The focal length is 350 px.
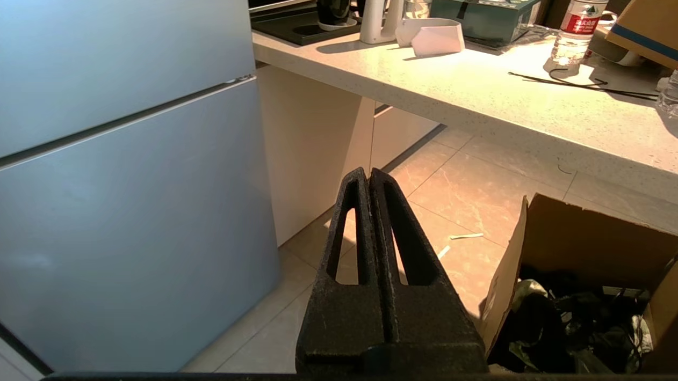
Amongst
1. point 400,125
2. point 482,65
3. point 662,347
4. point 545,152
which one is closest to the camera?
point 545,152

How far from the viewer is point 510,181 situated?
1.683m

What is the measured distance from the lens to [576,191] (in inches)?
64.40

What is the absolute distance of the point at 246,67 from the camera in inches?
29.39

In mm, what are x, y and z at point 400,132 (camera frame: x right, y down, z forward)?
(278, -264, 1592)

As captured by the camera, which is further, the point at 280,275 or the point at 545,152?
the point at 280,275

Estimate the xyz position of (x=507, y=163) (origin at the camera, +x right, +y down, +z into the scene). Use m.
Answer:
(0.864, -0.137, 1.784)

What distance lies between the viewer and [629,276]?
3.462ft

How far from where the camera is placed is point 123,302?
0.754m

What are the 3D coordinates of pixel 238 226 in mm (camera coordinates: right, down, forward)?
(-272, 96, 933)

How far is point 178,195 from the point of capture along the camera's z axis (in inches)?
29.44

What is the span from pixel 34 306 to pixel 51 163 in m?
0.274

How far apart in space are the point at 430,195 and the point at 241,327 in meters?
0.977

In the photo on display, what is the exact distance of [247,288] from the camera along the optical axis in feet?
3.540

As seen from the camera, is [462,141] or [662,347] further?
[462,141]

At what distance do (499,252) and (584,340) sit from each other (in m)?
0.399

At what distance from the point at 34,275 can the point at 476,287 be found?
1.221 meters

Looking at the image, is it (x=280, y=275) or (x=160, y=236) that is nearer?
(x=160, y=236)

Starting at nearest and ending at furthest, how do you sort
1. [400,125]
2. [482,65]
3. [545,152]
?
[545,152], [482,65], [400,125]

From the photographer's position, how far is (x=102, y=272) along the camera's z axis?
0.687 m

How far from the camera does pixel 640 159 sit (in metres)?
0.453

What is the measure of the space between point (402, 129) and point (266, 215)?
0.844 m

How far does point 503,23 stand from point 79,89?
0.825 meters
